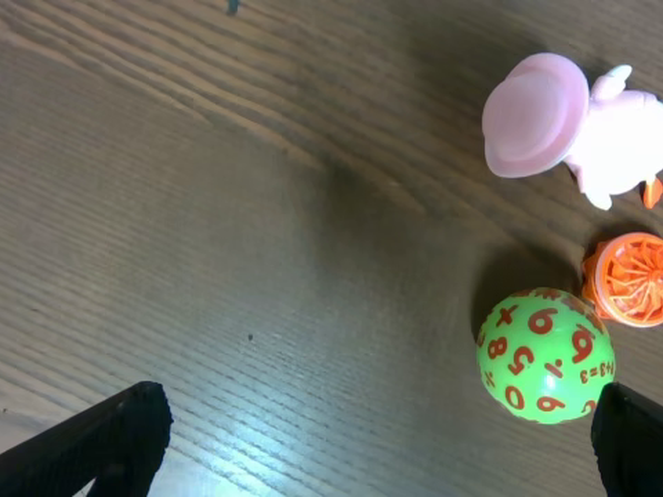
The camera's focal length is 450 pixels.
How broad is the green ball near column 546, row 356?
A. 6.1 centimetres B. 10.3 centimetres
A. 6.1 centimetres
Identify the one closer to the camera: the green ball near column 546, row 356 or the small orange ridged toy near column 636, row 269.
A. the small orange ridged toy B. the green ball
B. the green ball
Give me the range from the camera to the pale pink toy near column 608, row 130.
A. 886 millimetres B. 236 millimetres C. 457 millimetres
B. 236 millimetres
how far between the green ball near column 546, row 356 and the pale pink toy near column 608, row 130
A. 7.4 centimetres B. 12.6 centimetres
B. 12.6 centimetres
